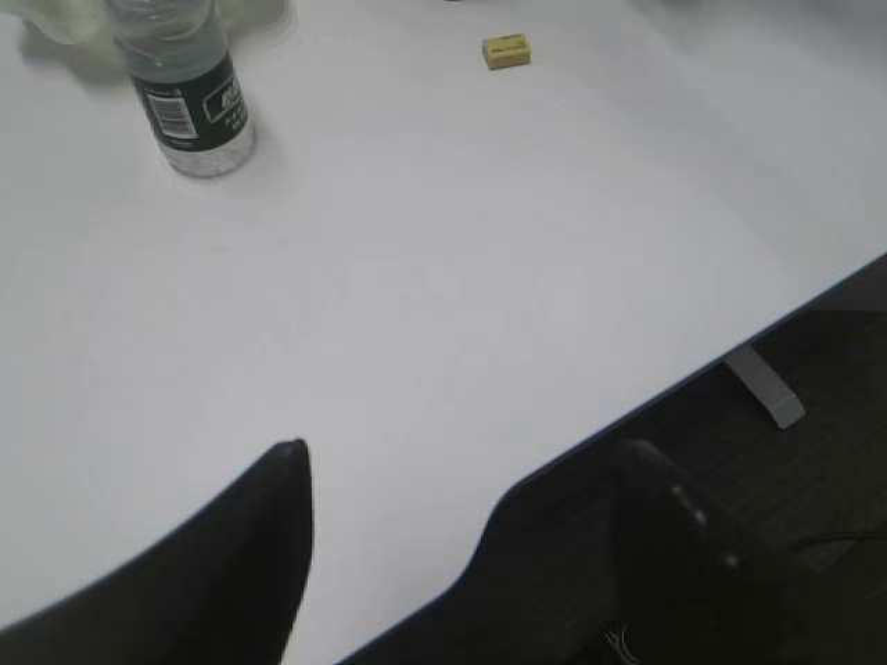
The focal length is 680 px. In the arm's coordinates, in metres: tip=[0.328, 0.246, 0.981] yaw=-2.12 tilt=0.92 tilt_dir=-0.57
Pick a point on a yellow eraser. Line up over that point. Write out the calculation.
Yellow eraser: at (503, 51)
Spot straight below the gripper: (433, 639)
Gap right in the image ≈ 0.043 m
Gap up in the image ≈ 0.384 m
Image right, in the arm's axes = (cos(yaw), sin(yaw)) = (cos(-2.12), sin(-2.12)) = (-0.522, -0.853)
Image up, in the arm's axes = (-sin(yaw), cos(yaw)) = (0.853, -0.522)
Move = gap right * image right + gap up * image up = 0.043 * (-0.522, -0.853) + 0.384 * (0.853, -0.522) = (0.305, -0.237) m
Goal = tip + move = (0.328, 0.246) + (0.305, -0.237) = (0.633, 0.009) m
Distance to move = sqrt(0.305^2 + (-0.237)^2) = 0.386 m
Already lined up (within 0.02 m)? 0.386 >= 0.02, so no
